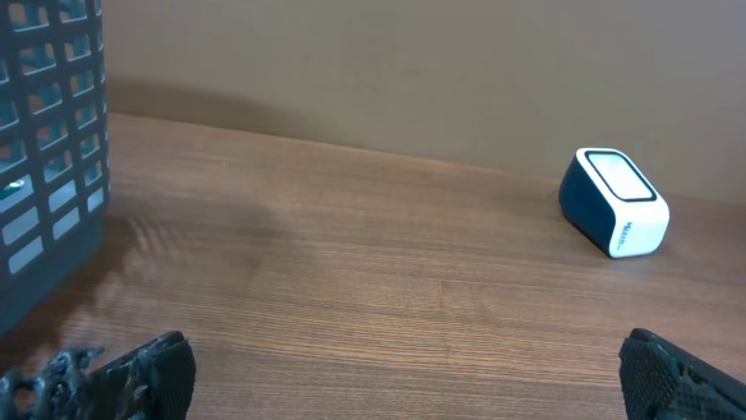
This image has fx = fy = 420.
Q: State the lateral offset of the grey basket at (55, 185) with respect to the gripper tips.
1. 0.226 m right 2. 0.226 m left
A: 2
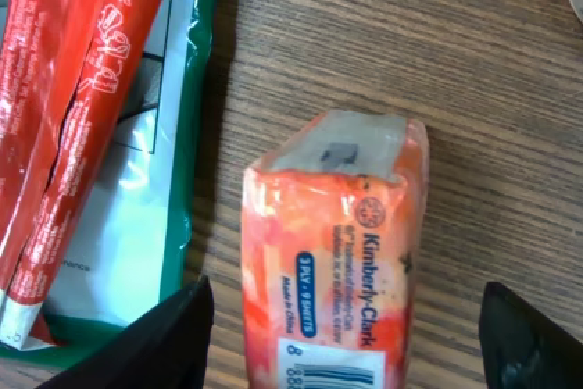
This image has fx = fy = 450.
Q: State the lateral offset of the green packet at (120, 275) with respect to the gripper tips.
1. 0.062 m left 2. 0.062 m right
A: 1
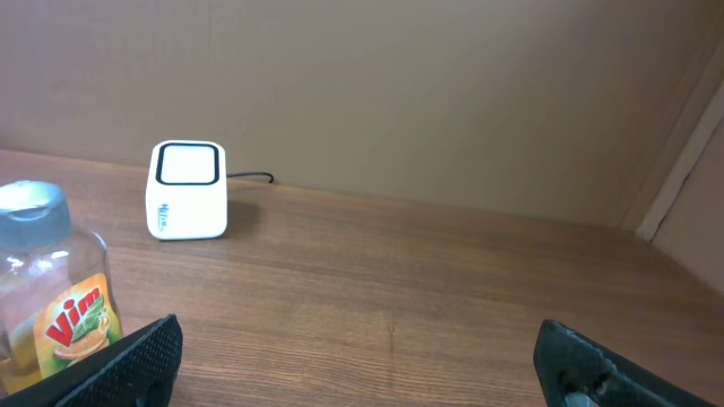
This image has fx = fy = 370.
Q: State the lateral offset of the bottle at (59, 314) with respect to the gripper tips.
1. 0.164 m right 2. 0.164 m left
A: 2
